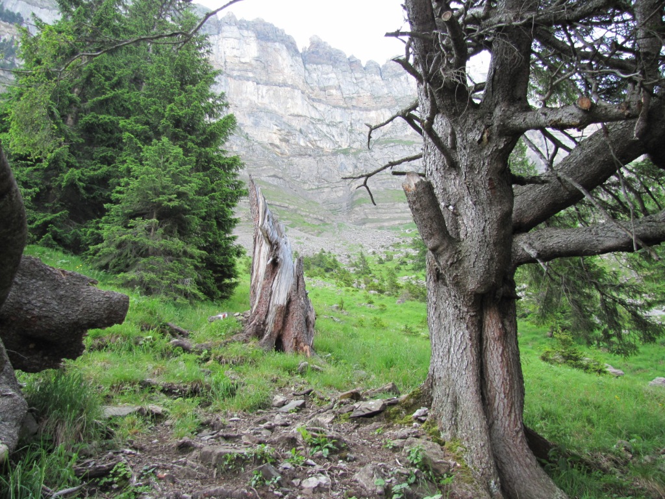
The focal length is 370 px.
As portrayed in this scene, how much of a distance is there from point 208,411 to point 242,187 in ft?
31.4

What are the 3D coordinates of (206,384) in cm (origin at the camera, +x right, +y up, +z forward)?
(-159, -169, 469)

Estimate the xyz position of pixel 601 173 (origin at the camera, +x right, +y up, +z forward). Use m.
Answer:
(2.52, 0.72, 3.50)

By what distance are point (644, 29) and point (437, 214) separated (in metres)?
2.22

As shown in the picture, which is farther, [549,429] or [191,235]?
[191,235]

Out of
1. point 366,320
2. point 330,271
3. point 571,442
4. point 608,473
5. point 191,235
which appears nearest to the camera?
point 608,473

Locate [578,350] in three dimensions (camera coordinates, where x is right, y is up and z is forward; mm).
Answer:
(8649, -3544, 13094)

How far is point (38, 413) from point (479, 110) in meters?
4.54

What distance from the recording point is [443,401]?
148 inches

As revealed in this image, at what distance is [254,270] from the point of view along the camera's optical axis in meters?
9.10

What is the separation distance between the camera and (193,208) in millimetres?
10086

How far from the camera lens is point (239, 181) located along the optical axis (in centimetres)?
1251

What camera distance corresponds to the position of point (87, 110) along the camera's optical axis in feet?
43.2

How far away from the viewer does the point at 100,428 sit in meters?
3.03

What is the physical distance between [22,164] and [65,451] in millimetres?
12386

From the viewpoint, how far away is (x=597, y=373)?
1154 centimetres

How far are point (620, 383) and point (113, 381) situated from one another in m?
11.3

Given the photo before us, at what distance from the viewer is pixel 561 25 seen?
3637 millimetres

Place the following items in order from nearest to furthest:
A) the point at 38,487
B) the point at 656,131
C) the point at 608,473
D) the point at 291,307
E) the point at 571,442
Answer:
the point at 38,487 < the point at 656,131 < the point at 608,473 < the point at 571,442 < the point at 291,307

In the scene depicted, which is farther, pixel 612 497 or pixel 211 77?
pixel 211 77

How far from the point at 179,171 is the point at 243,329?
4.96m

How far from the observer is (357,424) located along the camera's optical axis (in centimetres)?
403

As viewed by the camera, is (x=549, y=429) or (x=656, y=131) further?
(x=549, y=429)
